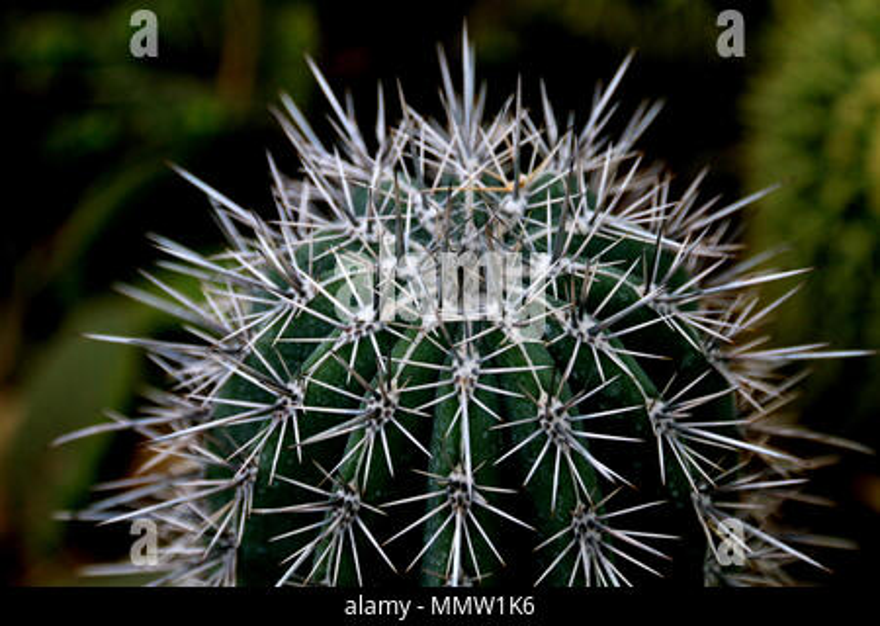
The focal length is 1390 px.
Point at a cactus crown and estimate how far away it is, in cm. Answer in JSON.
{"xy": [468, 366], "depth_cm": 37.0}
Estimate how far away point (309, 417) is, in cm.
37.8
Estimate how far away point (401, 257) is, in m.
0.389
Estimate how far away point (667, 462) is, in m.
0.384
